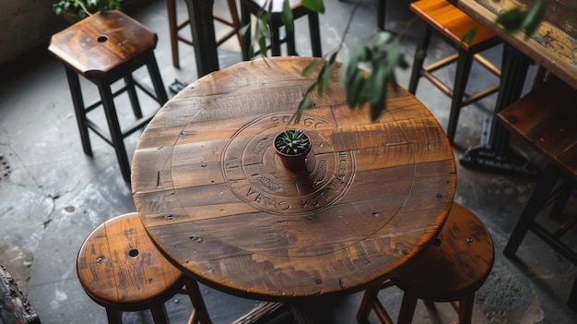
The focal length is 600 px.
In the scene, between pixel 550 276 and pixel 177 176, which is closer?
pixel 177 176

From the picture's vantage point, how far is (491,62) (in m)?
4.14

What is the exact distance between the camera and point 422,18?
327 centimetres

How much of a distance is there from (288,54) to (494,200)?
1462 mm

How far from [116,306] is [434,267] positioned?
1189mm

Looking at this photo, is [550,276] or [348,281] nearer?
[348,281]

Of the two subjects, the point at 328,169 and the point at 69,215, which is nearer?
the point at 328,169

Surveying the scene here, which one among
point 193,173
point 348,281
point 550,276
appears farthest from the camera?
point 550,276

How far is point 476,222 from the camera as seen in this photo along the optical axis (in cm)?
239

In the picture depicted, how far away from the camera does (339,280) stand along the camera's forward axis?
6.08ft

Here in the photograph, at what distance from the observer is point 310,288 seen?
1834mm

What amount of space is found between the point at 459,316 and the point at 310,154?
1.00m

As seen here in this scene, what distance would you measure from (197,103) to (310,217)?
73 centimetres

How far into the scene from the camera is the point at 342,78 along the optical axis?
4.09ft

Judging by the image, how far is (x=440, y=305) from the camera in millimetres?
2918

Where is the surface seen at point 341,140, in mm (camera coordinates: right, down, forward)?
(203, -81, 2283)

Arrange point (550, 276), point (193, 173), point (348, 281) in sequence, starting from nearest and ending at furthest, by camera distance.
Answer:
point (348, 281) < point (193, 173) < point (550, 276)

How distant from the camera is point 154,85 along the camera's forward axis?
3.44 meters

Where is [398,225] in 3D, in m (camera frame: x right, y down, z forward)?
(0.37, 0.21, 1.99)

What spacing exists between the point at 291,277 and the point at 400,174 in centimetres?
58

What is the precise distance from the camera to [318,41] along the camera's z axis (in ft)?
11.7

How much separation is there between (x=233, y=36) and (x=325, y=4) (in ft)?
2.56

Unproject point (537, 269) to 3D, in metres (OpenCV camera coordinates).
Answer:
(1.27, 0.54, 3.04)
